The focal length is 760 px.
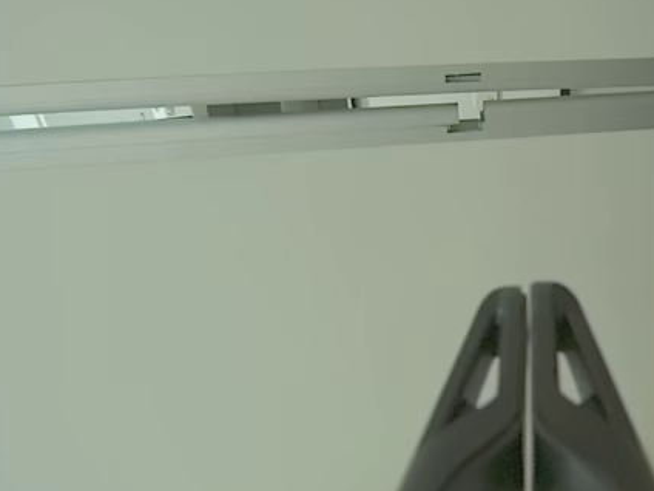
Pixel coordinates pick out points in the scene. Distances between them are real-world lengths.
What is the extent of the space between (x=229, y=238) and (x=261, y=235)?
3.5 centimetres

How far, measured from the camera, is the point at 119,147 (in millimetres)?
809

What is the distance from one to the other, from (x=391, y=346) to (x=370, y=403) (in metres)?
0.098

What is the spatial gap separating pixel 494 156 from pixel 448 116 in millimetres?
65

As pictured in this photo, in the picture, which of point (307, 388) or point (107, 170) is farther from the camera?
point (307, 388)

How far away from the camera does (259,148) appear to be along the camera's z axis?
0.799 m

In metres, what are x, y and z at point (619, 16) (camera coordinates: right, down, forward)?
(0.269, -0.215, 0.671)

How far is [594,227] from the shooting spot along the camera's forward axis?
79.7 cm

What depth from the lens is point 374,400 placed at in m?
0.970

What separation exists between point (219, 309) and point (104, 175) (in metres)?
0.194

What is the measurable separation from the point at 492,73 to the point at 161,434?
2.077 ft

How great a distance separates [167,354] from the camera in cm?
96.4

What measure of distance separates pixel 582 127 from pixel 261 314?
0.422 m

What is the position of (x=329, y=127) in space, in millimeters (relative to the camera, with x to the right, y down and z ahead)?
(4, -118, 779)

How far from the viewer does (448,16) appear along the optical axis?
0.697 m

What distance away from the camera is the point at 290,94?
765 millimetres

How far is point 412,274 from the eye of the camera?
0.861 m

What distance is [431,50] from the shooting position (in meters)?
0.718

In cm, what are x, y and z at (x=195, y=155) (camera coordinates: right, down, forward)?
(-12.7, -9.0, 80.8)
